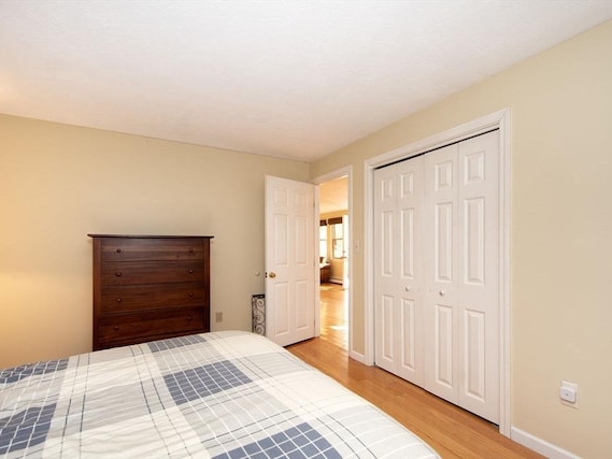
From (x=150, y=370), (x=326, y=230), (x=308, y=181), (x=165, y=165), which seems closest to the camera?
(x=150, y=370)

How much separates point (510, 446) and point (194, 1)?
308cm

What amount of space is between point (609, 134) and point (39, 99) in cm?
387

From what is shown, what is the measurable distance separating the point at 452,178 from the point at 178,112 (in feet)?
7.92

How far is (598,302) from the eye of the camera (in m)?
1.58

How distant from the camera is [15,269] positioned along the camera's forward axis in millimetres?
2667

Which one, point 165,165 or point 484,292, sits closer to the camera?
point 484,292

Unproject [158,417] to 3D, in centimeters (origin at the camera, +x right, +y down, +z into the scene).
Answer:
(-51, 65, 102)

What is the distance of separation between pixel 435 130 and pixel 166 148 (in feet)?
9.19

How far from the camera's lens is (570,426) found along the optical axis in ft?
5.51

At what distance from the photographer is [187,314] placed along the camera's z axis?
2868 mm

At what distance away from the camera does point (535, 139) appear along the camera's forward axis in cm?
184

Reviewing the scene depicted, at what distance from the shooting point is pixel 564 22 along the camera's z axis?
61.2 inches

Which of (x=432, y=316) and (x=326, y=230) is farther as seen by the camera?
(x=326, y=230)

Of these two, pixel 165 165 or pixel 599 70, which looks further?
pixel 165 165

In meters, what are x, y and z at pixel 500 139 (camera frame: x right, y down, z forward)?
(1.32, -0.61, 2.01)

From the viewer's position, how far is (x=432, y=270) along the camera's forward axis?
2511mm

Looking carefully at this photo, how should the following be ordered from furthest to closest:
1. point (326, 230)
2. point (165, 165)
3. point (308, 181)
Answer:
point (326, 230) > point (308, 181) > point (165, 165)

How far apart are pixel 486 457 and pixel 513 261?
1.19m

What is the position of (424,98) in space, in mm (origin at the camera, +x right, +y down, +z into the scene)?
(950, -1055, 2385)

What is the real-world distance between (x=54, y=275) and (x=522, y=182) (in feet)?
13.0

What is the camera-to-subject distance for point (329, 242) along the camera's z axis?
394 inches

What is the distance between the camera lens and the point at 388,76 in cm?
207
